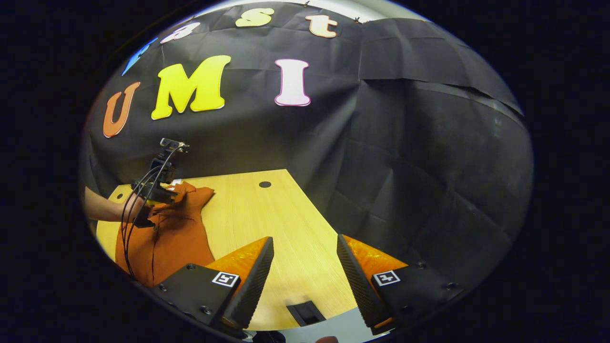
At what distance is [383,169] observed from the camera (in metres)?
0.704

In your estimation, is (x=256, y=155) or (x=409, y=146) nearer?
(x=409, y=146)

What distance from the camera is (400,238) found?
0.618 metres

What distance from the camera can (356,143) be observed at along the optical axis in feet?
2.649

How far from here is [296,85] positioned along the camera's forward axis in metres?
0.599

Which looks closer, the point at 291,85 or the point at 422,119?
the point at 422,119

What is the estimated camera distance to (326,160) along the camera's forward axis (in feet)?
2.910

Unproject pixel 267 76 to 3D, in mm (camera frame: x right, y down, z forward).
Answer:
(-168, -494, 524)

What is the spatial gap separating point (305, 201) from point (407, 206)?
48.9 centimetres

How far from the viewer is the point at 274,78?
0.543 metres

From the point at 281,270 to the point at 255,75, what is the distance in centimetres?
78.3

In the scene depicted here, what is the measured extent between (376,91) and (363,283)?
0.883 metres

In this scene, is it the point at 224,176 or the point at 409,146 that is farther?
the point at 224,176

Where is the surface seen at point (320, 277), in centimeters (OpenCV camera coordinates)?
(3.3, 25.8, 26.8)

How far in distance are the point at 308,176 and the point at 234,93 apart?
2.096ft

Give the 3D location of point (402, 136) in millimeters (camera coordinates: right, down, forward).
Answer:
(451, -203, 587)

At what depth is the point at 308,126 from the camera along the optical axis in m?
0.731

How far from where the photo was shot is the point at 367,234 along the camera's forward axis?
79.1cm

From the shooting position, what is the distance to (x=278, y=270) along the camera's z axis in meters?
0.280

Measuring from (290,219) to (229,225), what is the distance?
193mm

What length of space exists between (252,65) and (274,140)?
1.426ft

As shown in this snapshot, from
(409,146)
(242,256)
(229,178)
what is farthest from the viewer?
(229,178)

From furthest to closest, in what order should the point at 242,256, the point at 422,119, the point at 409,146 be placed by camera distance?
the point at 409,146, the point at 422,119, the point at 242,256
